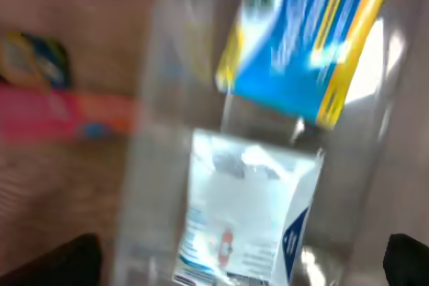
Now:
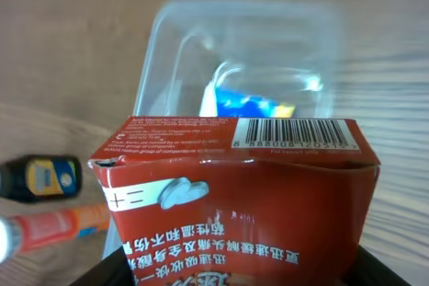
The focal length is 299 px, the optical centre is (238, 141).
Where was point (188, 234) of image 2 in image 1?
moved
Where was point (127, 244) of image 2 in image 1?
moved
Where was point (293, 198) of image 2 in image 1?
moved
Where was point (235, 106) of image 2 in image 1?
out of view
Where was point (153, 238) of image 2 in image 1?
moved
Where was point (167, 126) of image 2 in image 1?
moved
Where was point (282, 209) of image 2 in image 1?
moved
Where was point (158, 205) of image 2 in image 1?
moved
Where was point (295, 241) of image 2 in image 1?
moved
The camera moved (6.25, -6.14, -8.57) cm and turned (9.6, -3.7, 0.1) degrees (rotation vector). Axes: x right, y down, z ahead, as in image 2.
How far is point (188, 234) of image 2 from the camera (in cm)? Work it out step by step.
In image 1: it moved, so can't triangulate
Depth by eye ≈ 7.1 cm
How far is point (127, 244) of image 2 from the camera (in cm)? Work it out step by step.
In image 1: it moved, so can't triangulate
Depth by eye ≈ 7.0 cm
